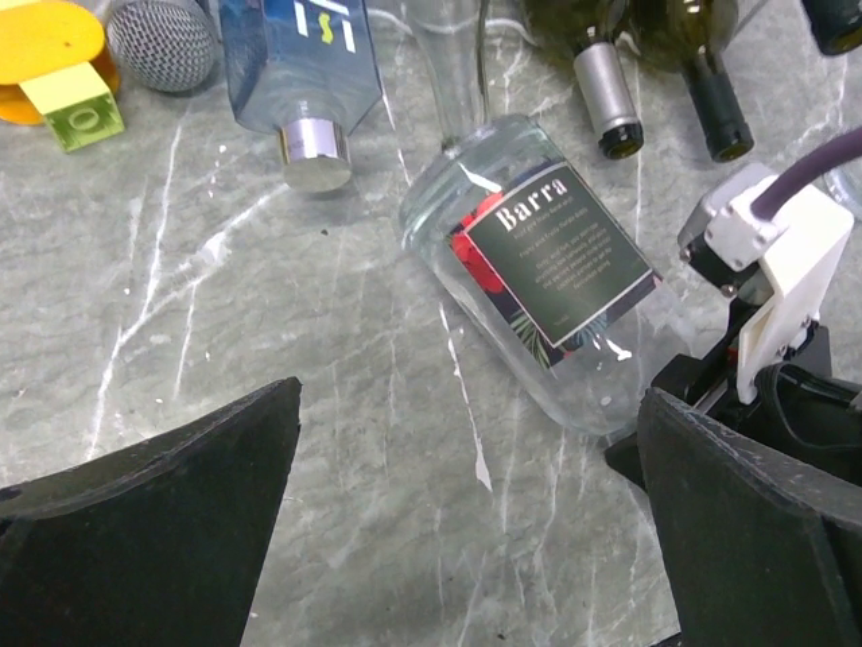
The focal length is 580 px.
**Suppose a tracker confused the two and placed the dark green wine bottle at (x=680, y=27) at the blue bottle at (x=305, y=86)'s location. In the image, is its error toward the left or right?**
Left

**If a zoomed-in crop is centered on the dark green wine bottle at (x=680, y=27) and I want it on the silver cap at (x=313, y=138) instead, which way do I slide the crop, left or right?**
Left

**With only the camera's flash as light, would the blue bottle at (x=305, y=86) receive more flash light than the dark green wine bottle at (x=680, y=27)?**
Yes

